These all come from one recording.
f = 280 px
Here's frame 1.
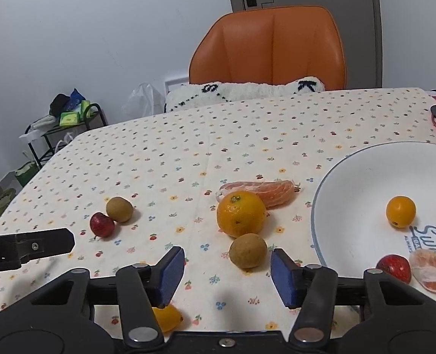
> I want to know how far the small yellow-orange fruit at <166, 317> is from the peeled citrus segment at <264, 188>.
0.136 meters.
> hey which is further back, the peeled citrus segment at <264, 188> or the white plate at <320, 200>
The peeled citrus segment.
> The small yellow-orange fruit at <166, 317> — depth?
0.163 meters.
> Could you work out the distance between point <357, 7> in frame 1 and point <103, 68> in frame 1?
1.653 meters.
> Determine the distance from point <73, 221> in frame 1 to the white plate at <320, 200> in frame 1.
0.266 meters.
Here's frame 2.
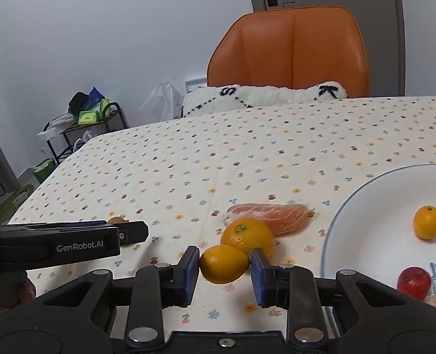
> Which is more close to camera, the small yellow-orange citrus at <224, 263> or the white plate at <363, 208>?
The small yellow-orange citrus.
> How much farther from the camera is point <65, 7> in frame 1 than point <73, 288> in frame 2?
1.355 meters.
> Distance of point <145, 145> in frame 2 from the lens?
0.450 meters.
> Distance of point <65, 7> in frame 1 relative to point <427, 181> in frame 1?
2.065 meters.
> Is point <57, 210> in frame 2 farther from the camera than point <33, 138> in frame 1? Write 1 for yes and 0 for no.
0
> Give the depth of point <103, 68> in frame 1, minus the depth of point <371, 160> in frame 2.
1.402 meters.
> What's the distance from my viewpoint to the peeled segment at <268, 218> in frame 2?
0.218 meters.
